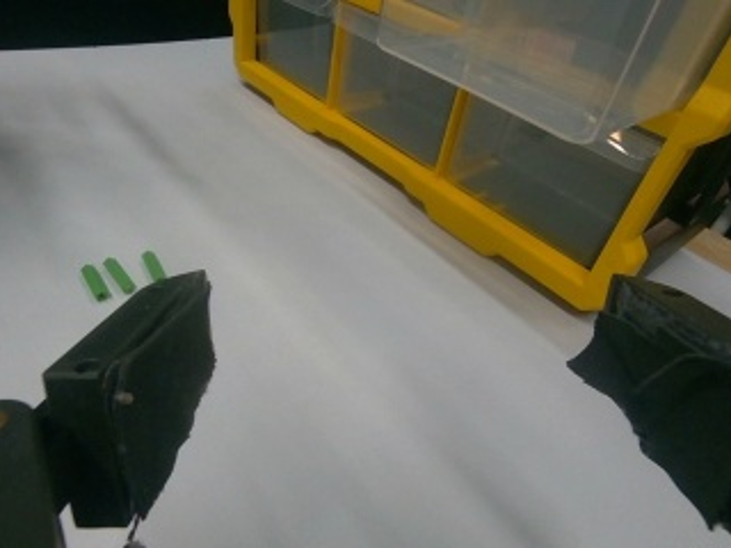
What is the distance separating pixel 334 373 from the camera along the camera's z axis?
232 millimetres

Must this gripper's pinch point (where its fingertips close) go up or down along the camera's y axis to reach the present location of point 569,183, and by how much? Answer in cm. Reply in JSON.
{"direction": "up", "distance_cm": 5.7}

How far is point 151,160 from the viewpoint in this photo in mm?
348

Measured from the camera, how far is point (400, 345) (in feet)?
0.83

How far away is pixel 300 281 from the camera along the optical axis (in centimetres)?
27.6

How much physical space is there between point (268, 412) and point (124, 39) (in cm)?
50.0

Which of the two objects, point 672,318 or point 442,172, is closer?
point 672,318

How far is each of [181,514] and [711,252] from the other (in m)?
0.40

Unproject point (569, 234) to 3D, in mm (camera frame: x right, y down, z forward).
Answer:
(115, -23, 282)

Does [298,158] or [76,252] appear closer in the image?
[76,252]

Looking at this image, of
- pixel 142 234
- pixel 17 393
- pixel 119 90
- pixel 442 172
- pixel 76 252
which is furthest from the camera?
pixel 119 90

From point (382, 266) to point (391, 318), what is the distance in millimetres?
43

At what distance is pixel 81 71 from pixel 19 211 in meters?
0.22

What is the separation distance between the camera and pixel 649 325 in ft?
0.27

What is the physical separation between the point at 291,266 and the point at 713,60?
0.22m

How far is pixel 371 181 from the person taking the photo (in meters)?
0.37

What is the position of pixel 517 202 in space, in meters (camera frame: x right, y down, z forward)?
(0.091, -0.043, 0.302)

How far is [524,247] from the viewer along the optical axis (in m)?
0.29

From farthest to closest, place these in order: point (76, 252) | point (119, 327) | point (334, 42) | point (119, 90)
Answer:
point (119, 90), point (334, 42), point (76, 252), point (119, 327)

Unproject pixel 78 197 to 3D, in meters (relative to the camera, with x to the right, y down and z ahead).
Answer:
(-0.179, -0.048, 0.304)

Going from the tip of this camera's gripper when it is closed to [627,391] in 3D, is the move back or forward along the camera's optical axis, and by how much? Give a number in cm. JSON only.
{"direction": "back", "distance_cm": 2.4}

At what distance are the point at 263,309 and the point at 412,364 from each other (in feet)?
0.27

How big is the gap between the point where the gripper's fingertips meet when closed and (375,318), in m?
0.15

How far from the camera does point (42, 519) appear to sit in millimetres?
47

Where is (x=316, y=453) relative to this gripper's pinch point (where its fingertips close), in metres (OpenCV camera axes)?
(-0.026, 0.064, 0.088)

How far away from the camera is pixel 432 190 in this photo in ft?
1.09

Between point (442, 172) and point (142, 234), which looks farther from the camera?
point (442, 172)
